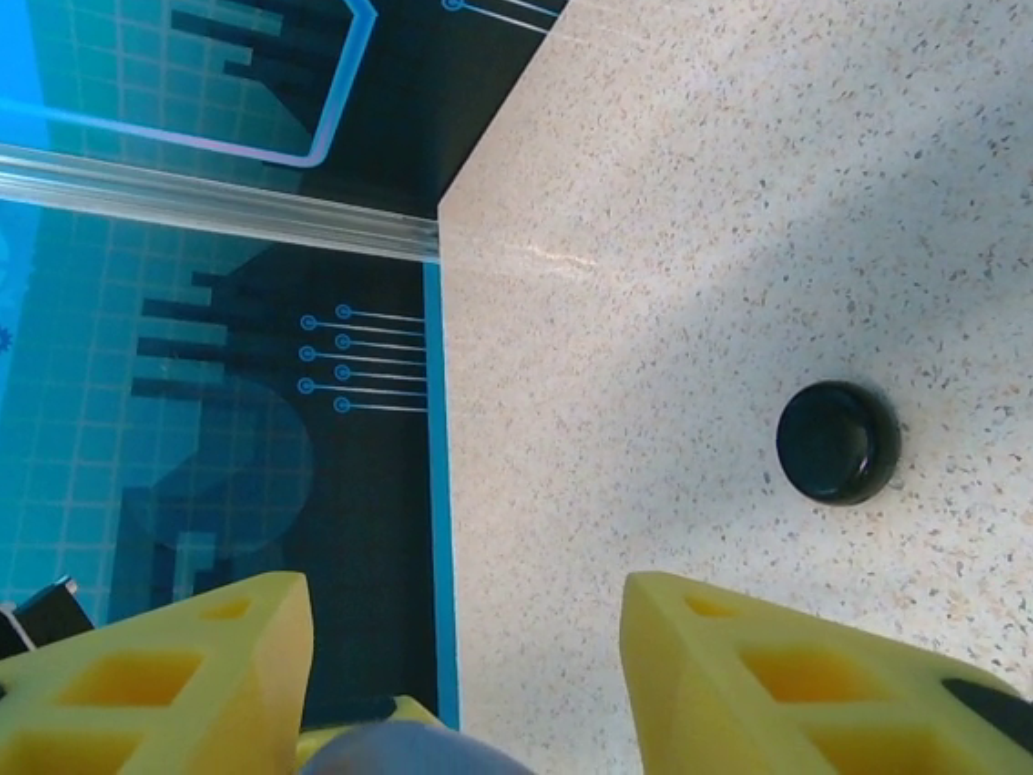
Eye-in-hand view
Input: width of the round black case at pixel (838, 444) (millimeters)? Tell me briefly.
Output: To fit around the round black case at pixel (838, 444), the fingers should spread 46 mm.
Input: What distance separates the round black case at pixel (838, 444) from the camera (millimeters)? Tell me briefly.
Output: The distance from the camera to the round black case at pixel (838, 444) is 271 mm.
